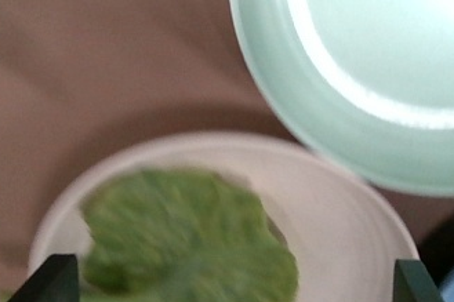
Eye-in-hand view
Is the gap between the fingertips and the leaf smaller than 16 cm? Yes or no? yes
